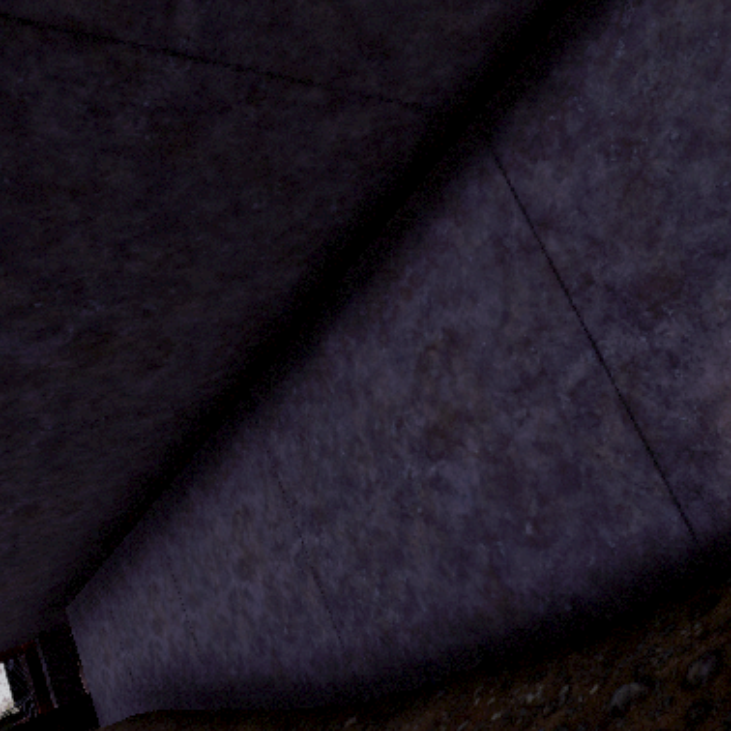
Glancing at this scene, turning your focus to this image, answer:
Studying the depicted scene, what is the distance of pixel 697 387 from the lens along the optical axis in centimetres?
291

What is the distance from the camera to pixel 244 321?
527cm

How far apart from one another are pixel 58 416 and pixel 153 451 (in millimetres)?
1905

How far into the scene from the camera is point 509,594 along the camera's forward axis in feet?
13.6

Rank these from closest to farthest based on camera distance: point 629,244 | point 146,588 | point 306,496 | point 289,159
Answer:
point 629,244 < point 289,159 < point 306,496 < point 146,588

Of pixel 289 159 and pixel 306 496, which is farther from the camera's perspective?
pixel 306 496

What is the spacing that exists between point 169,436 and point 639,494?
17.5ft

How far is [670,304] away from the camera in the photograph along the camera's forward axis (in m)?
2.97

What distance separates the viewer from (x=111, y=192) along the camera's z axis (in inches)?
133

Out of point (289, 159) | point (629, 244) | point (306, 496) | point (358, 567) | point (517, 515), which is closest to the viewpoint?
point (629, 244)

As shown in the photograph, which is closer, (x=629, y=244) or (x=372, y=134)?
(x=629, y=244)

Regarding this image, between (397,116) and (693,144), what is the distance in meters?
1.62

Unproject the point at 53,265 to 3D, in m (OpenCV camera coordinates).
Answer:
(-1.68, -0.54, 3.76)

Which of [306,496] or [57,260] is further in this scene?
[306,496]

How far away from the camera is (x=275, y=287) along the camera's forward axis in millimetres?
4916

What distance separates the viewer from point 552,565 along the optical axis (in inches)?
150

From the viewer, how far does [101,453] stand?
6.84 m

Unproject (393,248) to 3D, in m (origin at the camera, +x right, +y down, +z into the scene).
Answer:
(0.24, -0.86, 4.62)

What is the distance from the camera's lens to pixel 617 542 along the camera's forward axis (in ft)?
11.1

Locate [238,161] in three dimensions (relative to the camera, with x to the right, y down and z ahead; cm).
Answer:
(-64, -108, 349)

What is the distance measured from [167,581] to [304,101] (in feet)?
27.5

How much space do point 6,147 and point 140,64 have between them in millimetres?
689

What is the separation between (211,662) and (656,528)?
7457mm
